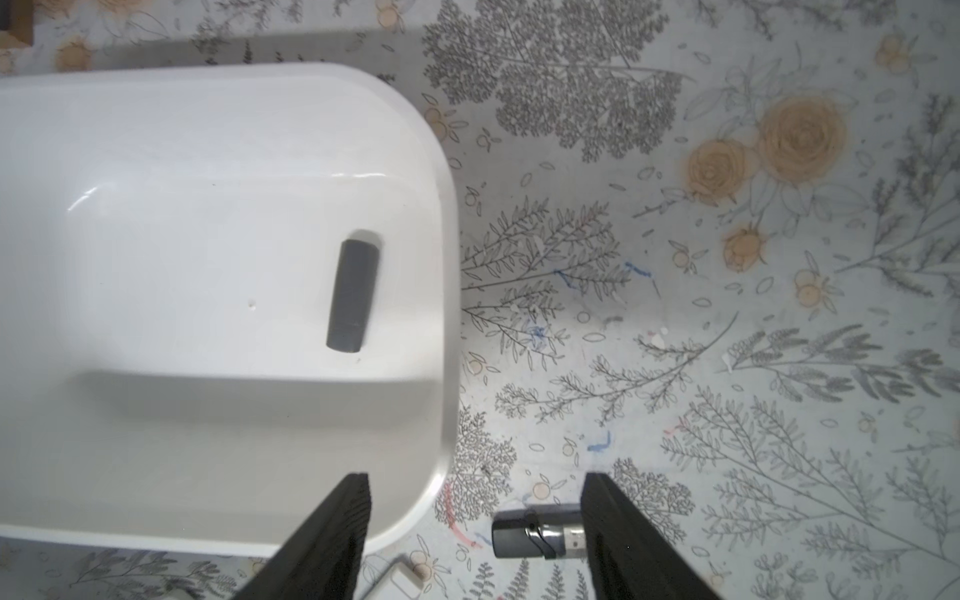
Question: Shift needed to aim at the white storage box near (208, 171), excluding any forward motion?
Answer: Go 5.8 in left and 2.5 in up.

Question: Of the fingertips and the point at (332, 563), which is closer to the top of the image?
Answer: The fingertips are nearer the top of the image than the point at (332, 563).

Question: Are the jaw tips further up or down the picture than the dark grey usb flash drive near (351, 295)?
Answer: In the picture, the jaw tips appear further down.

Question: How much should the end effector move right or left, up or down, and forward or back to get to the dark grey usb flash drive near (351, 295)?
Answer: 2.6 in left, 0.5 in up and 3.7 in forward to get there.

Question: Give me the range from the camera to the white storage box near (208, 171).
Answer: The white storage box near (208, 171) sits about 7.2 in away.

